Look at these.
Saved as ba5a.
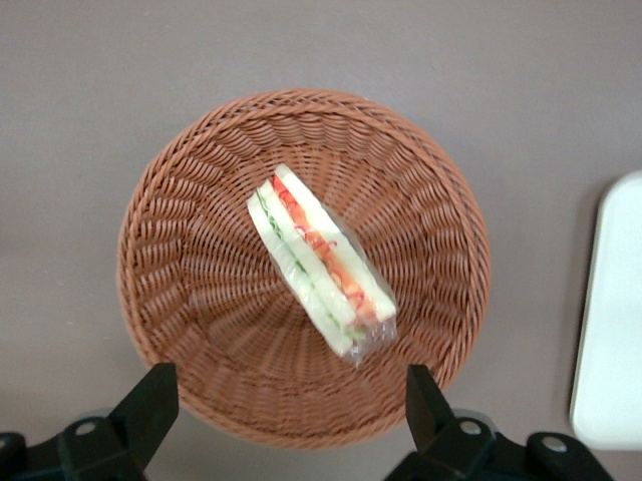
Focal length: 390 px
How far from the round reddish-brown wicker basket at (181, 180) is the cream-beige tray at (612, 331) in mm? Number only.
416
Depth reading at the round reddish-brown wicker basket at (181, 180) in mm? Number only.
305
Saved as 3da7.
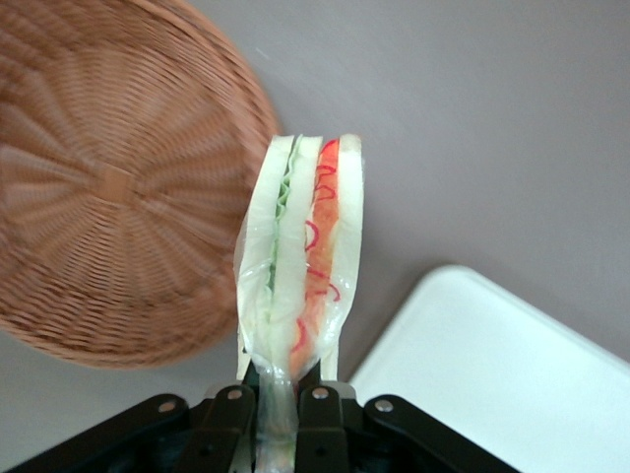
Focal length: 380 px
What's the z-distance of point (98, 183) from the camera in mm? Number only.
319
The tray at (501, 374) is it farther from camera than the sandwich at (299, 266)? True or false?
true
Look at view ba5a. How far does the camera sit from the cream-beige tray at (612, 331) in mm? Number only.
371
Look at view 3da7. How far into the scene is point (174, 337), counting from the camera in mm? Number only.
317
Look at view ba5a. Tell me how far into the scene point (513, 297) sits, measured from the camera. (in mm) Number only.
366
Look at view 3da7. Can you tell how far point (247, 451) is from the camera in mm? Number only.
102
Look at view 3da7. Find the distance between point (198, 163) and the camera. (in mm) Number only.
308
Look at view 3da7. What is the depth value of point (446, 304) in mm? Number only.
341
